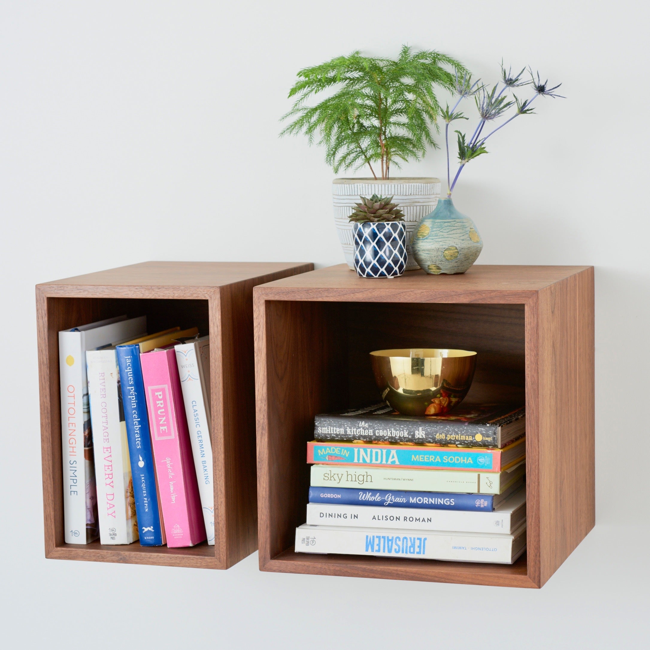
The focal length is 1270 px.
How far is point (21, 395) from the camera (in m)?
2.028
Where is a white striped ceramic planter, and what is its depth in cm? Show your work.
Location: (401, 195)
Edges: (335, 214), (439, 195)
Apparent size = sqrt((439 - 335)^2 + (214 - 195)^2) = 106 px
Actual size ≈ 14.0 cm
Depth = focal length * actual size / apparent size = 1270 * 14.0 / 106 = 167.7 cm
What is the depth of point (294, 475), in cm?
166.3
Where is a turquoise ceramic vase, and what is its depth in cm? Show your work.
Location: (446, 240)
Edges: (442, 272), (450, 198)
Apparent size = sqrt((450 - 442)^2 + (272 - 198)^2) = 74 px
Actual size ≈ 9.5 cm
Depth = focal length * actual size / apparent size = 1270 * 9.5 / 74 = 163.0 cm
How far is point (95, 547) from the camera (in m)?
1.655
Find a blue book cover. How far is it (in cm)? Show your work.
Location: (140, 446)
Edges: (127, 346), (152, 545)
Apparent size = sqrt((152 - 127)^2 + (545 - 346)^2) = 201 px
Actual size ≈ 25.8 cm
Depth = focal length * actual size / apparent size = 1270 * 25.8 / 201 = 163.0 cm
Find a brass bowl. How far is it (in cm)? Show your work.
Location: (423, 379)
Edges: (375, 377), (472, 377)
Apparent size = 472 - 375 = 97 px
Actual size ≈ 12.6 cm
Depth = focal length * actual size / apparent size = 1270 * 12.6 / 97 = 165.0 cm
